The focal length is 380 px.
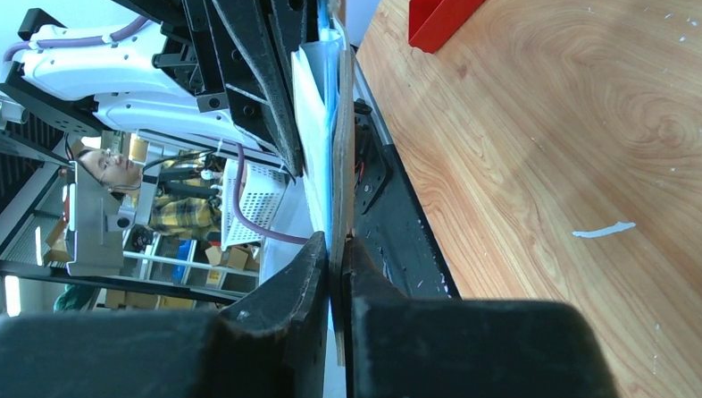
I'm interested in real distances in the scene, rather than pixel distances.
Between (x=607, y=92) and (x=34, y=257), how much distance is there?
5.124 m

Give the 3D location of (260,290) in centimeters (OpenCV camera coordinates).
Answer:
(-2.1, 2.1, 9.1)

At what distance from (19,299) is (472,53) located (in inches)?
190.95

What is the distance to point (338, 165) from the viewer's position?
0.365 feet

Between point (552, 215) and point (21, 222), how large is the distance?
5229mm

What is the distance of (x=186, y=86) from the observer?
1.106 feet

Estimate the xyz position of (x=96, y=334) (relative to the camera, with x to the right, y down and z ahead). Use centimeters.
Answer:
(-2.2, 1.1, 3.3)

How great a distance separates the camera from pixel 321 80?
0.428 ft

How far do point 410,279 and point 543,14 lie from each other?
242mm

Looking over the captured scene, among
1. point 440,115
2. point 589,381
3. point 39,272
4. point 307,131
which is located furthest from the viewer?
point 39,272

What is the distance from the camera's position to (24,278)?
3.744 meters

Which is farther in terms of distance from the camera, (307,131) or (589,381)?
(307,131)

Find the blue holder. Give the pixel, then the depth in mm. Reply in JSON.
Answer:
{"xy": [334, 80], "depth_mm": 124}

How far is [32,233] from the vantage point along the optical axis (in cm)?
407.4

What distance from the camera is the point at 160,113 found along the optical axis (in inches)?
17.88

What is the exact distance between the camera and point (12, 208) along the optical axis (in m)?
4.035

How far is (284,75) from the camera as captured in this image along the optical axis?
0.172 m
